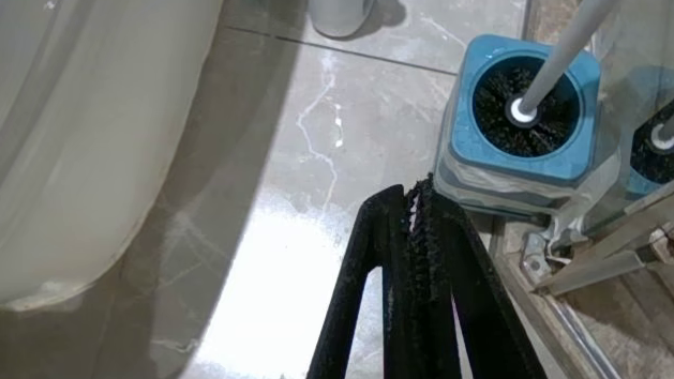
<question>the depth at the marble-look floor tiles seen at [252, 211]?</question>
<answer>It's 63.6 centimeters away.</answer>
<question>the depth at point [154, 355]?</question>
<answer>It's 60.3 centimeters away.</answer>
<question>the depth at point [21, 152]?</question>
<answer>It's 35.7 centimeters away.</answer>
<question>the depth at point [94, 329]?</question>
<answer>It's 60.9 centimeters away.</answer>
